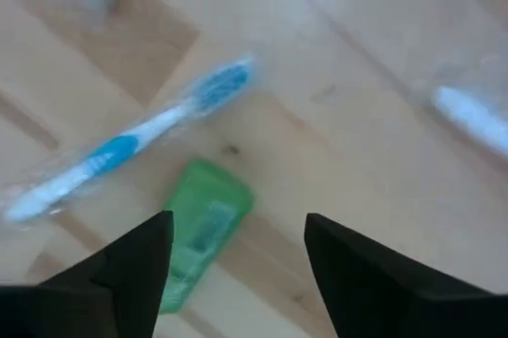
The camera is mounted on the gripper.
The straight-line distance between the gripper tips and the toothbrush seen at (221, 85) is 66 mm.
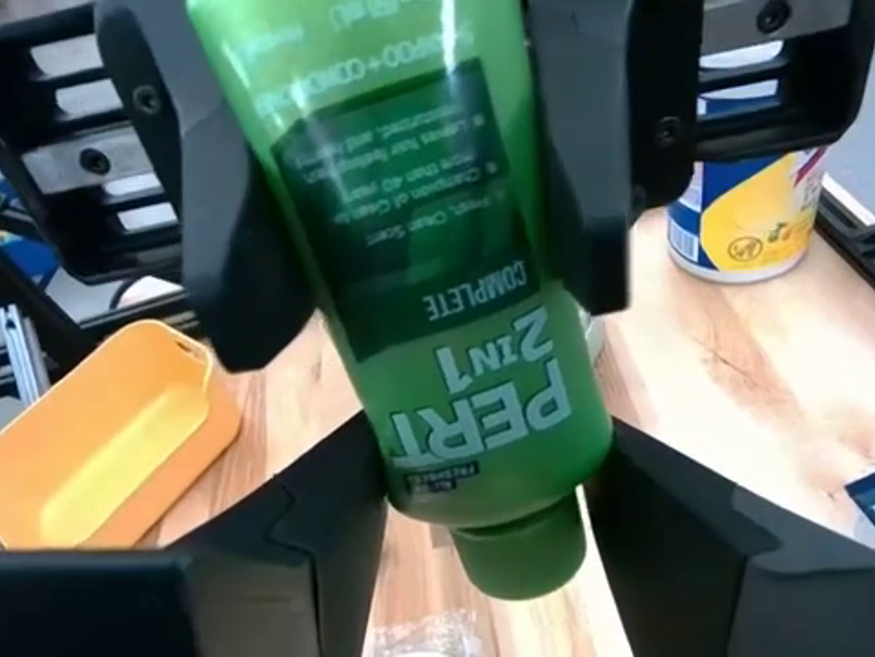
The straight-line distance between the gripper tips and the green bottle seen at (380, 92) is 65 mm.
